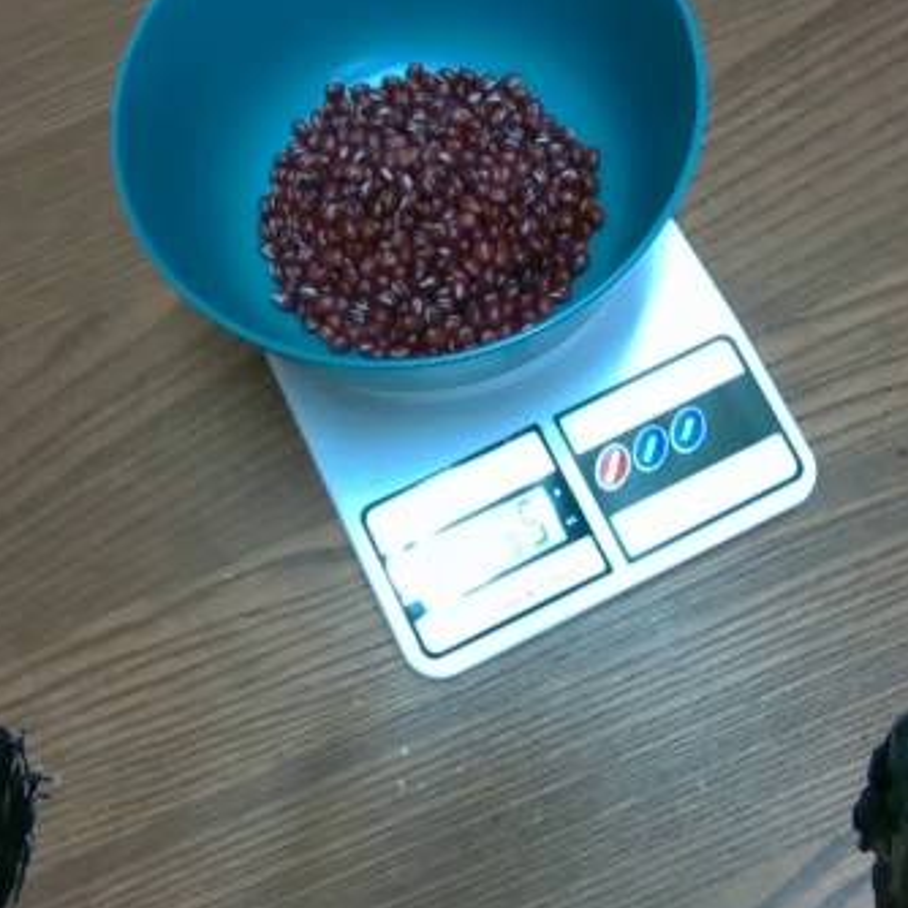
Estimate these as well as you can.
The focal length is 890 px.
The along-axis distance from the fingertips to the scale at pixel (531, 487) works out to 19 cm.
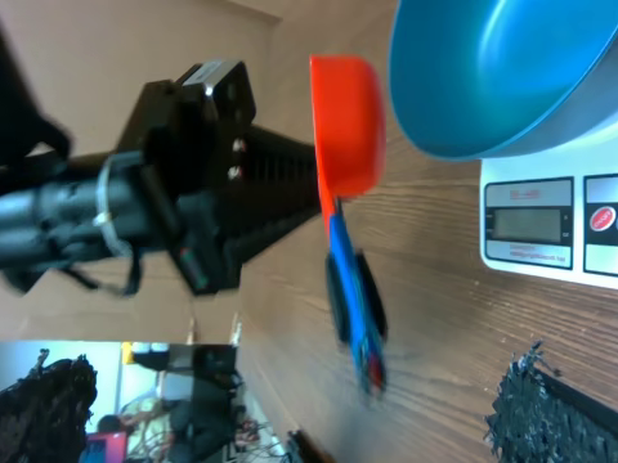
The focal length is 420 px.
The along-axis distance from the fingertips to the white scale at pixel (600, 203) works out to 15 cm.
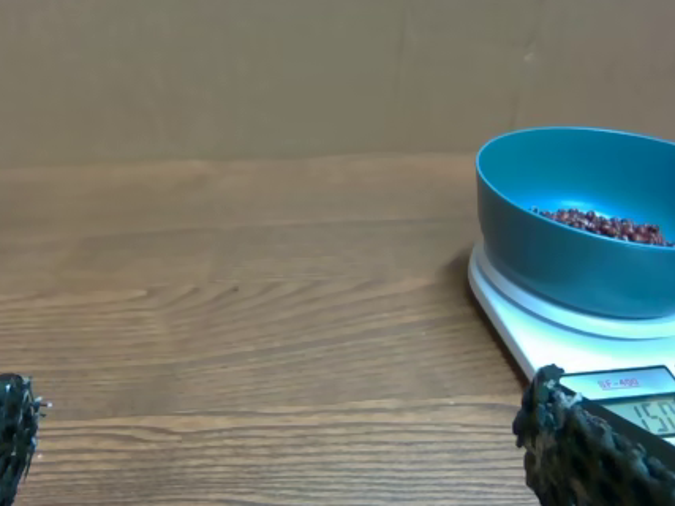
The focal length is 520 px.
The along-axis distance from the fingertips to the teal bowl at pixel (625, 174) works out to 29 cm.
